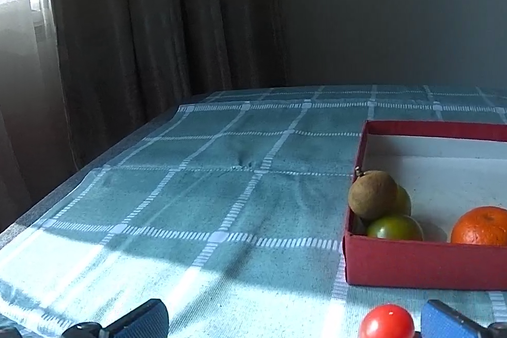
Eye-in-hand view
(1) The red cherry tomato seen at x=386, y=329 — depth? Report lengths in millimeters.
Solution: I'd say 161 millimeters.
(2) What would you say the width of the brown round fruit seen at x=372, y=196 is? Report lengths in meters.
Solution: I'd say 0.029 meters.
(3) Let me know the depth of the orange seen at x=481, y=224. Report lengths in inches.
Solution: Around 7.8 inches.
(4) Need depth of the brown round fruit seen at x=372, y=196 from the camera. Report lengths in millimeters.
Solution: About 207 millimeters.
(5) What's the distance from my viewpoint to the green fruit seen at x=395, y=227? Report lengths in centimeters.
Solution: It's about 20.6 centimeters away.
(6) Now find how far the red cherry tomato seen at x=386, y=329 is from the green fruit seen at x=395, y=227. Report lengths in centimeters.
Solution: Straight line: 6.4 centimeters.
